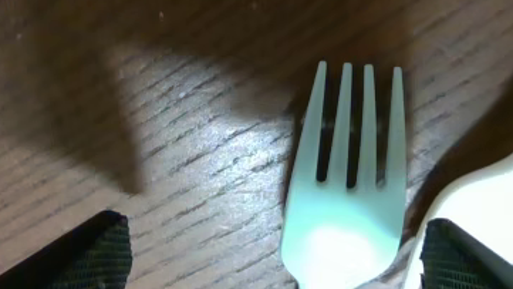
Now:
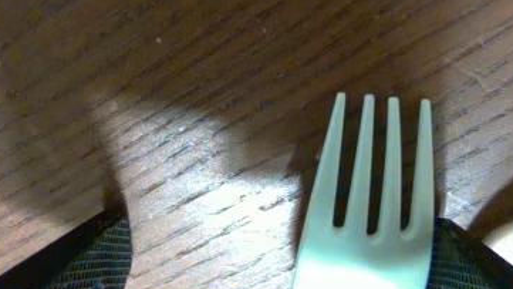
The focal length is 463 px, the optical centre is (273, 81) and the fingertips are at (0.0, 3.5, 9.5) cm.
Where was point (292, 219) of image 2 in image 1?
[280, 180]
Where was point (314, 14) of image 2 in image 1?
out of view
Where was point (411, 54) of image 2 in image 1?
[384, 27]
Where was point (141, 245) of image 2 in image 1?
[145, 206]
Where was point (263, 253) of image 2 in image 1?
[255, 214]
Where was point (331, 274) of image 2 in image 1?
[316, 233]
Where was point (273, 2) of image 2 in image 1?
out of view
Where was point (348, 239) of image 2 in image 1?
[330, 197]
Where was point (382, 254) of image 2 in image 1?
[361, 213]
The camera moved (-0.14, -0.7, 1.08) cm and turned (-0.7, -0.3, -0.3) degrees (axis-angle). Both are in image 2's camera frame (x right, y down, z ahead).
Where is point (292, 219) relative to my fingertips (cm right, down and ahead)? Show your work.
Same point in image 1: (280, 180)
Lens distortion: small
With the camera's turn undone = (280, 180) rotated by (0.7, 0.3, 0.3) degrees = (282, 174)
Parallax in y = 174 − 219 = -45 px
Pixels from centre = 174 − 81 = 93 px
Depth = (focal length × move down − pixels from centre × move ahead) / parallax = (463 × (-0.7) − 93 × 1.08) / (-45) = (-324.1 − 100.44) / (-45) = -424.54 / (-45) = 9.4 cm
Right of the camera = (x − centre x) × depth / focal length = (292 − 273) × 9.4 / 463 = 0.4 cm
Down from the camera = (y − centre y) × depth / focal length = (219 − 81) × 9.4 / 463 = 2.8 cm
Offset = (right, down, depth) − fingertips = (0.4, 2.8, 9.4) − (0.0, 3.5, 9.5) = (0.4, -0.7, -0.1) cm
Is that point where the fingertips would close? yes
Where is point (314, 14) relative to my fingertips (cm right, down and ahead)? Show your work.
Same point in image 1: out of view, so can't triangulate
Depth ≈ 7.7 cm
Right of the camera = (x − centre x) × depth / focal length = (314 − 273) × 7.7 / 463 = 0.7 cm
Down from the camera = (y − centre y) × depth / focal length = (14 − 81) × 7.7 / 463 = -1.1 cm
Offset = (right, down, depth) − fingertips = (0.7, -1.1, 7.7) − (0.0, 3.5, 9.5) = (0.7, -4.6, -1.8) cm
Is that point where the fingertips would close? no
